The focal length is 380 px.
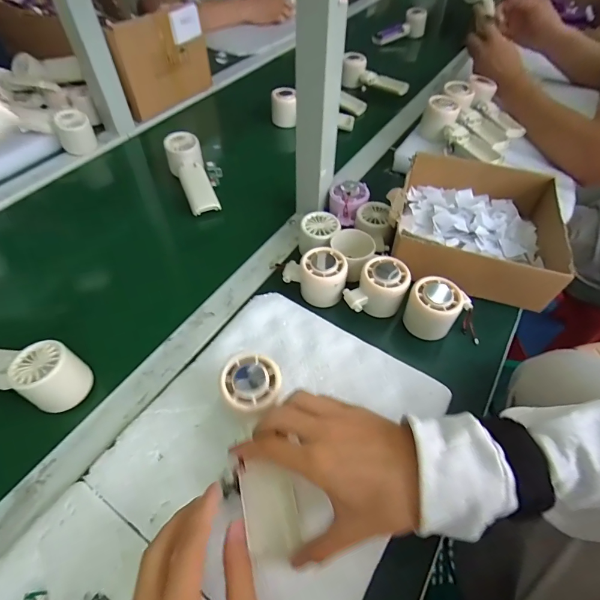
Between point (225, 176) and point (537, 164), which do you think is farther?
point (225, 176)

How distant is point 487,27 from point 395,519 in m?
0.829

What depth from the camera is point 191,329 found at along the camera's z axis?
448 mm

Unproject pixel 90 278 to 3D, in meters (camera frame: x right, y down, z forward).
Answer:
(-0.422, -0.043, 0.756)

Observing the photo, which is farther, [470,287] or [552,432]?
[470,287]

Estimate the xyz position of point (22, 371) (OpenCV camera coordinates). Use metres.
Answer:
(-0.265, 0.068, 0.358)

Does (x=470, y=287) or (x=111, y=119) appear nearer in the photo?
(x=470, y=287)

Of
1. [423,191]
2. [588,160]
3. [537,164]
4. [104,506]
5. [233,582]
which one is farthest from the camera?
[588,160]

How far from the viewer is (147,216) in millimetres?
816

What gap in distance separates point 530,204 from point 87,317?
0.812m

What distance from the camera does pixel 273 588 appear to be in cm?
28.6

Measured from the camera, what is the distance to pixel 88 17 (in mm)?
582

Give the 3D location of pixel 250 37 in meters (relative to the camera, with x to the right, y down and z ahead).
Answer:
(-0.124, -0.659, 0.941)

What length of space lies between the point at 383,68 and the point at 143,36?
0.643 m

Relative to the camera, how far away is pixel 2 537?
1.048 feet

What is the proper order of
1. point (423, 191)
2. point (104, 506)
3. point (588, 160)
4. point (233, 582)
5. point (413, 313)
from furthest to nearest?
point (588, 160) > point (423, 191) > point (413, 313) > point (104, 506) > point (233, 582)

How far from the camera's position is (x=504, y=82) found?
719 mm

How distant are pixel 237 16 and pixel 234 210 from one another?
641 millimetres

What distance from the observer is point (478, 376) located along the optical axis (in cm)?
42.5

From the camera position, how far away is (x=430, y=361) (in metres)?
0.446

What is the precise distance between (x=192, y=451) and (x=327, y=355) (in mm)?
168

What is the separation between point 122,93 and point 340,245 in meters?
0.523

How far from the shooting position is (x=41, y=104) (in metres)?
0.725
